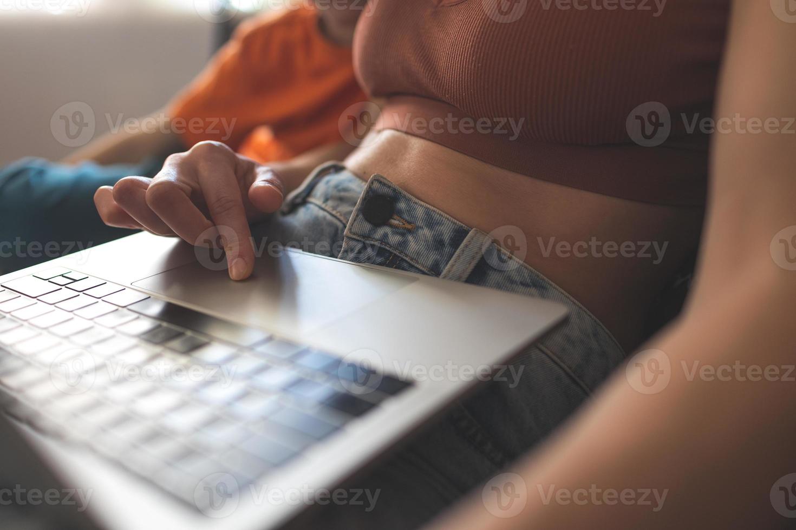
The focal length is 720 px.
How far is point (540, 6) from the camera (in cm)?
44.0
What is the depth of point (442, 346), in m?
0.35
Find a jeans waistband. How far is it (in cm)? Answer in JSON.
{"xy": [443, 248], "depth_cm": 45.2}
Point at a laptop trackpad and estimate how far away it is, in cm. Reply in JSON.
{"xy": [279, 291], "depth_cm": 41.4}
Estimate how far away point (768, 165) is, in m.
0.35
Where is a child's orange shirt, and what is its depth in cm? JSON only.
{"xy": [272, 88], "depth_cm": 84.3}
